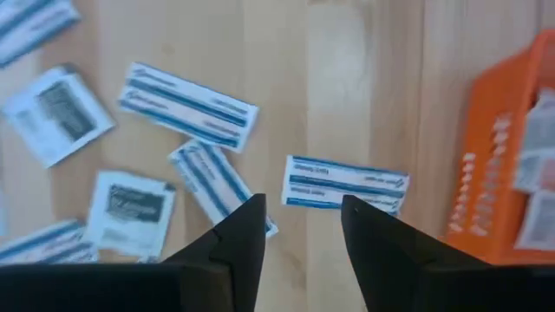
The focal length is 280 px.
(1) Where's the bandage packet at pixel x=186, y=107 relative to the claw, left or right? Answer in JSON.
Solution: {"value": "left"}
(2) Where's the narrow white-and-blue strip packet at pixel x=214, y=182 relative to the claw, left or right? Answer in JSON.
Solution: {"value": "left"}
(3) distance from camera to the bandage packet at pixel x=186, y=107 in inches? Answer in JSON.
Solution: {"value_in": 7.3}
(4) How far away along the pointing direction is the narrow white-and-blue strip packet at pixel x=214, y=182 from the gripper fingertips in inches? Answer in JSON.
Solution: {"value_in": 3.1}
